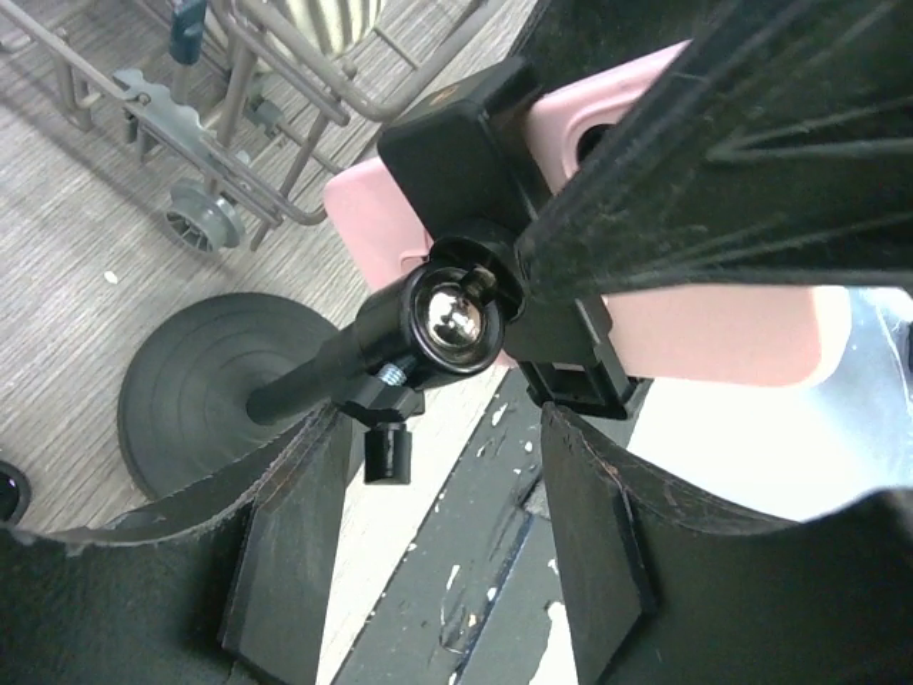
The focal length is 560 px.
As seen from the camera, a string stretched from the pink phone at x=728, y=343 to the gripper would run in which direction, right or left? -> left
After swapping the ball joint at x=457, y=321 with the pink phone at x=728, y=343, is the pink phone at x=728, y=343 on the left or right side of the ball joint at x=457, y=321, as seen by the camera? -> left
Hit the phone stand at x=200, y=393 from its left side, as seen in the image: would it move toward the picture's middle? -> yes
